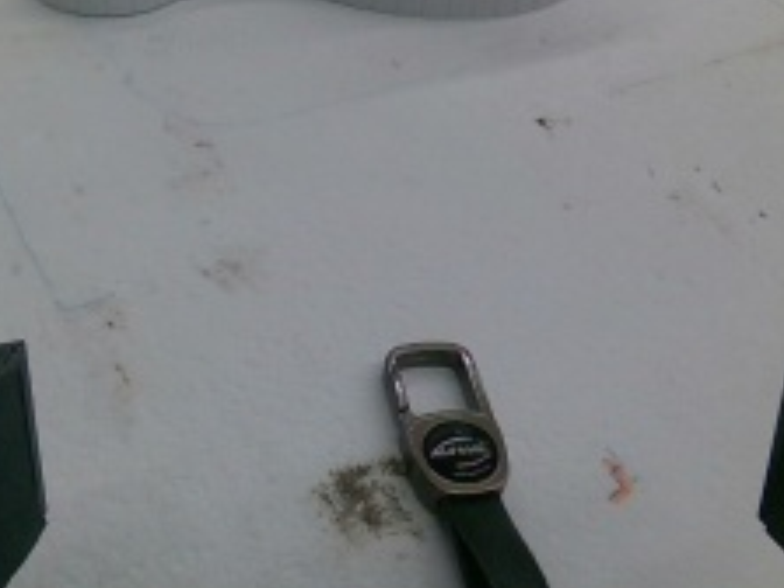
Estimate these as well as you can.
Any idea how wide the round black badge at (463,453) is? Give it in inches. 0.6 inches
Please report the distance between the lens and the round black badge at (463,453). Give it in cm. 15.8 centimetres
